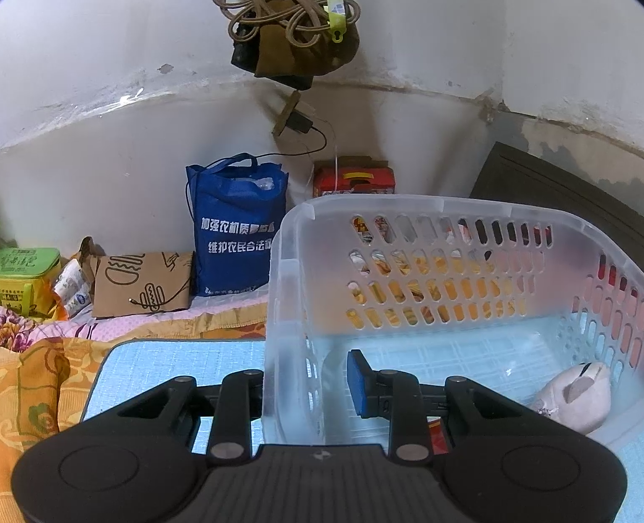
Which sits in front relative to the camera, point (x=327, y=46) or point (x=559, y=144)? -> point (x=327, y=46)
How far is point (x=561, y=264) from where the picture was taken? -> 21.8 centimeters
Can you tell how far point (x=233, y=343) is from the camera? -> 26.4 centimeters
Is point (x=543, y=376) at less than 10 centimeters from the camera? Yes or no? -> no
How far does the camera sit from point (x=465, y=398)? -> 7.6 centimeters
